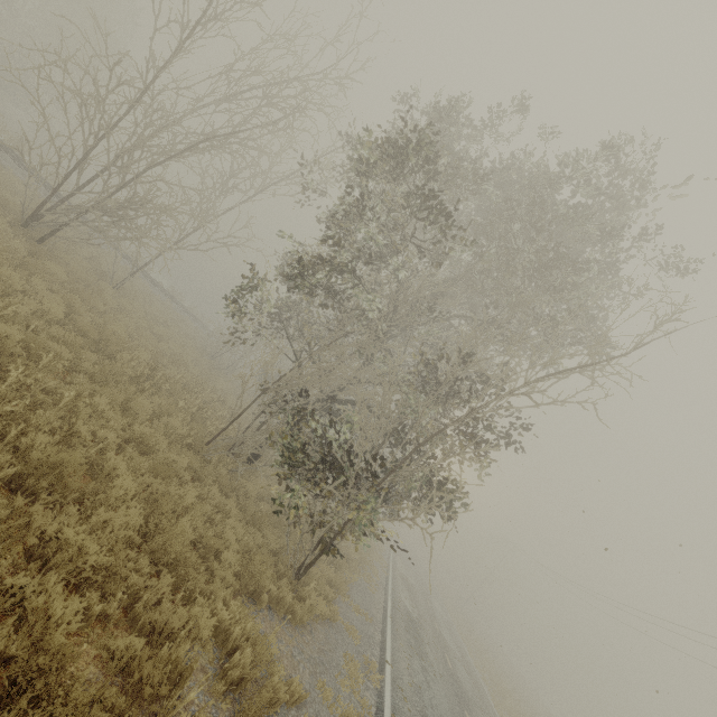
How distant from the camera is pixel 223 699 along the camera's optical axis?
4.61 metres

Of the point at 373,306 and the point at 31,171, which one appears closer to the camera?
the point at 373,306

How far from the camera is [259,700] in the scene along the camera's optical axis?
4582 millimetres

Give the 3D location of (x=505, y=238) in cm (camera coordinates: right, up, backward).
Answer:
(493, 403, -1199)

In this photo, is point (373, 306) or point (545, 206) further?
point (545, 206)

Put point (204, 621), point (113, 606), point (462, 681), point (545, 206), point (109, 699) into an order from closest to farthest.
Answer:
1. point (109, 699)
2. point (113, 606)
3. point (204, 621)
4. point (545, 206)
5. point (462, 681)

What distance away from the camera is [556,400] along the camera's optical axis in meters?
8.33

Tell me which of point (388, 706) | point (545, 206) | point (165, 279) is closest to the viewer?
point (388, 706)

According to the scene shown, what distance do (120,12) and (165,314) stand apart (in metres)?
34.3

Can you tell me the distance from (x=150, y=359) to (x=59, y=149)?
295 inches

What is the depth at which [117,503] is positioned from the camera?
17.5ft

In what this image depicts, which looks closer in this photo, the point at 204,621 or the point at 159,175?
the point at 204,621

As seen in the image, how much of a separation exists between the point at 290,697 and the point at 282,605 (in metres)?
1.95

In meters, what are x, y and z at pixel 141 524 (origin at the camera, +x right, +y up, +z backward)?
(-3.59, -2.76, -5.94)

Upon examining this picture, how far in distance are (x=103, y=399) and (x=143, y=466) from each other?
1569 millimetres

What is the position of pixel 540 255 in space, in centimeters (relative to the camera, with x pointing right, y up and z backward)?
(556, 313, -1095)

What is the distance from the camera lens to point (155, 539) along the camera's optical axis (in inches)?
222

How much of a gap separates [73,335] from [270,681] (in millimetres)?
7838

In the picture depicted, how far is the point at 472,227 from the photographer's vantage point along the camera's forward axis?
14.2 m

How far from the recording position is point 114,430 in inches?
286

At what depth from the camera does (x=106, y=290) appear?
15.2 m
